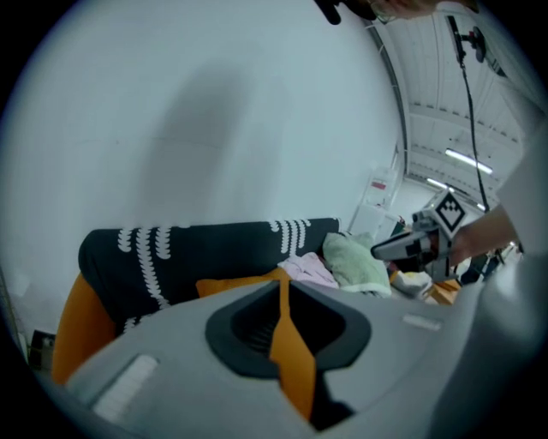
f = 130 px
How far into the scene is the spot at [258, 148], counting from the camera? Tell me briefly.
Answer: The spot at [258, 148] appears at a camera distance of 21.1 in.
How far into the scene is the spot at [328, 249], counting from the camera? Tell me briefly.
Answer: The spot at [328, 249] appears at a camera distance of 36.6 in.
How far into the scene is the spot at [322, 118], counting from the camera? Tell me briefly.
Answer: The spot at [322, 118] appears at a camera distance of 26.3 in.
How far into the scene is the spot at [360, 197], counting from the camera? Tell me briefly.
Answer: The spot at [360, 197] appears at a camera distance of 61.0 in.
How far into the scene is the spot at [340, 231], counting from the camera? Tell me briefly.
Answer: The spot at [340, 231] appears at a camera distance of 50.4 in.
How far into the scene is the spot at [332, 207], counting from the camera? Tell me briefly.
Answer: The spot at [332, 207] appears at a camera distance of 46.1 in.
